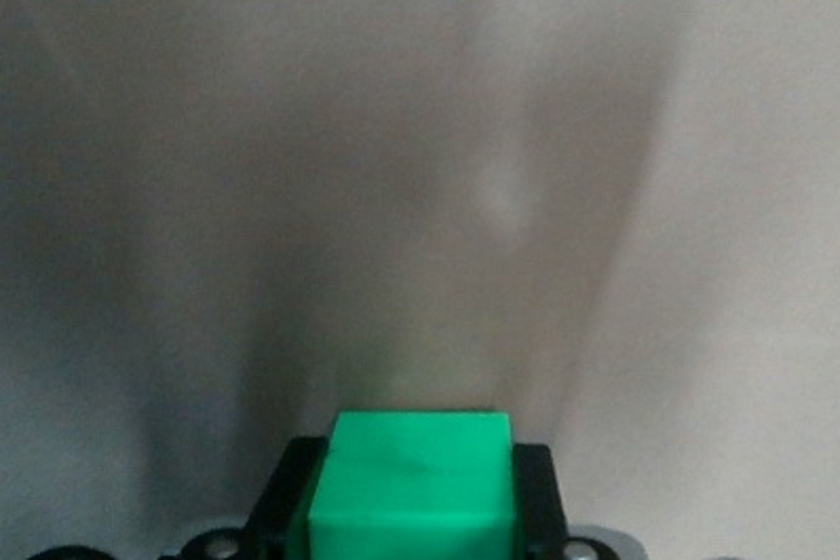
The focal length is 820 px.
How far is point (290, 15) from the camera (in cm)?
12.9
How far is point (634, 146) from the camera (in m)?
0.148
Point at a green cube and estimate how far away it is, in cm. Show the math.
Pixel: (412, 504)
Edges: (311, 549), (513, 549)
Size in the image = 513 − 311 = 202 px
Real size ≈ 3.1 cm
Depth = focal length × real size / size in the image = 820 × 3.1 / 202 = 12.6 cm
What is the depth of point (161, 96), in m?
0.132
